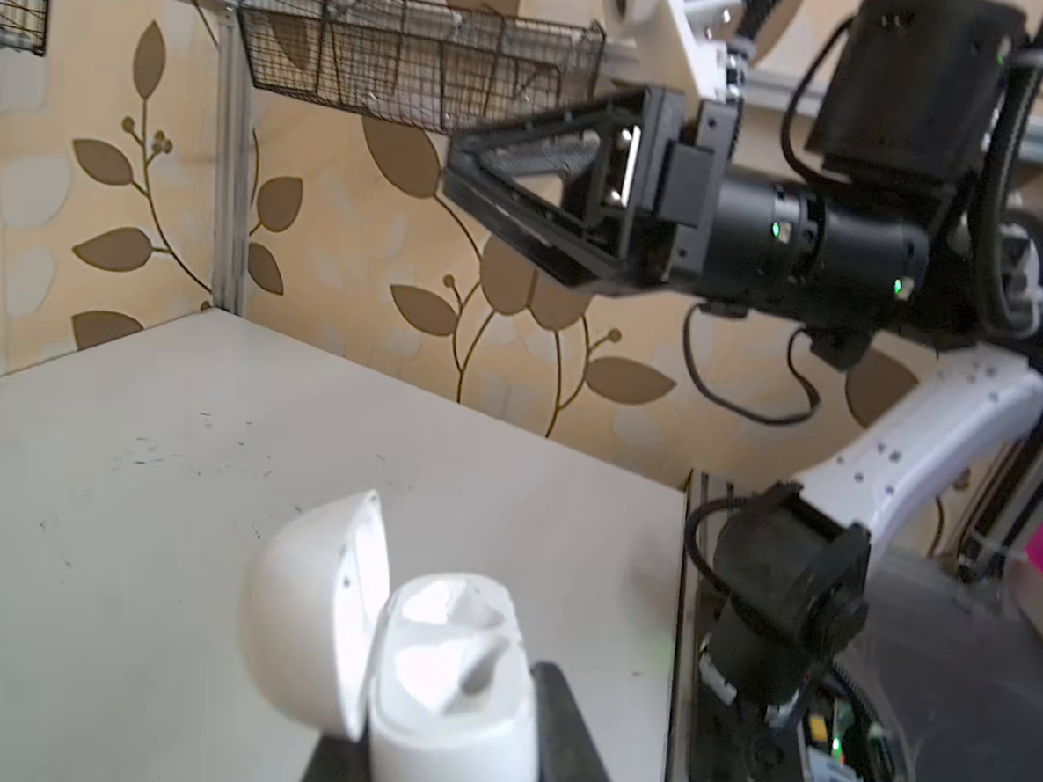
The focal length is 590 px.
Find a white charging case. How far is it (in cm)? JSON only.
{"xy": [409, 665], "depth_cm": 7.5}
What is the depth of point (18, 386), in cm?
60.7
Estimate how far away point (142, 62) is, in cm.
69.1
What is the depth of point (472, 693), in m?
0.074
